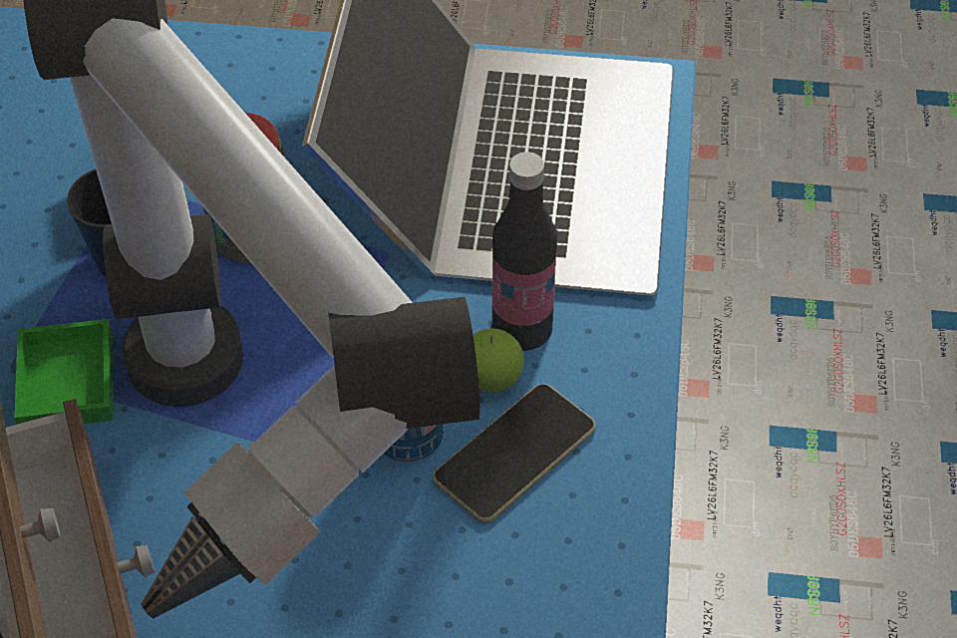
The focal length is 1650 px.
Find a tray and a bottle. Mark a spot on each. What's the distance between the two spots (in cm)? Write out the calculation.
Tray: at (65, 371), depth ≈ 159.5 cm
Bottle: at (524, 257), depth ≈ 150.4 cm
Difference in the image plane ≈ 45.4 cm
Depth difference = 159.5 - 150.4 = 9.1 cm
Total distance = sqrt(difference in the image plane^2 + depth difference^2) = sqrt(45.4^2 + 9.1^2) = 46.3 cm
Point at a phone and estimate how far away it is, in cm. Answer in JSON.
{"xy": [513, 453], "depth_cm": 152.8}
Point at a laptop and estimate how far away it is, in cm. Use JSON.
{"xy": [460, 135], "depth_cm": 178.0}
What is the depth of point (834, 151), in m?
2.836
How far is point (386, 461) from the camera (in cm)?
153.3
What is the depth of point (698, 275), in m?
2.663
